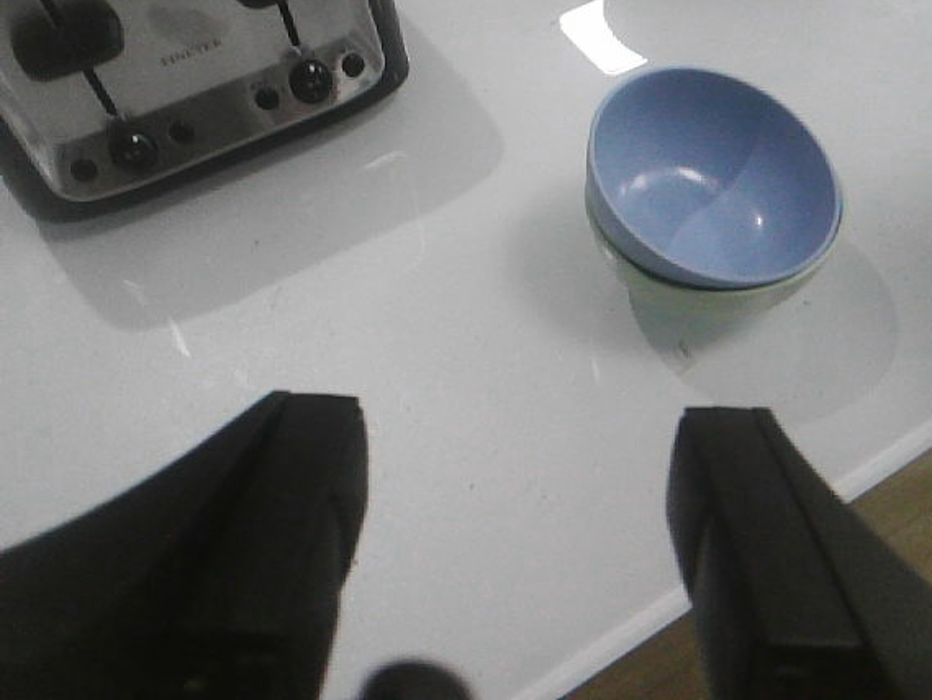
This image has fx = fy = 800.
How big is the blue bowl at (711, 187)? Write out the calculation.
Physical size ≈ 13.0 cm
Opposite edges: (587, 177), (834, 177)
Apparent size = 834 − 587 = 247 px
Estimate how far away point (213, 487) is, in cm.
8.8
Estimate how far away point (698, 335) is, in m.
0.43
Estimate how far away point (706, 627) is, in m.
0.10
